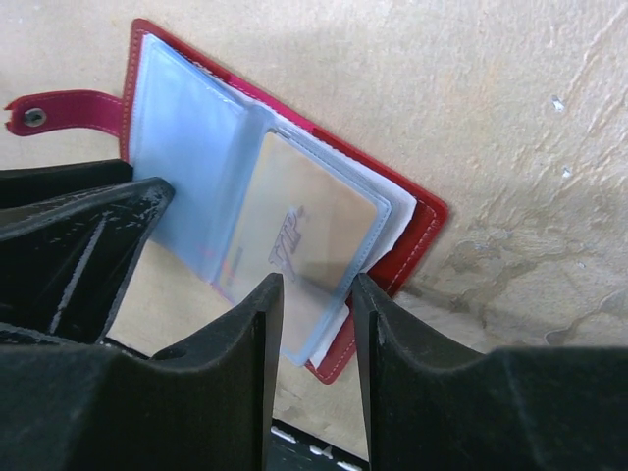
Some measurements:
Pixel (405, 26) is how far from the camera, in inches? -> 4.7 inches.
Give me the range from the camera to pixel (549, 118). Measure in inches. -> 4.3 inches.
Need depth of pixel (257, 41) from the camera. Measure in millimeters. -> 146 millimeters.
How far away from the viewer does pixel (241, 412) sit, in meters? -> 0.068 meters.
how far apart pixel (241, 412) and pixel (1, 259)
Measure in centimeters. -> 11.5 centimeters.
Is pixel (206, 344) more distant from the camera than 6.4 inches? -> Nope.
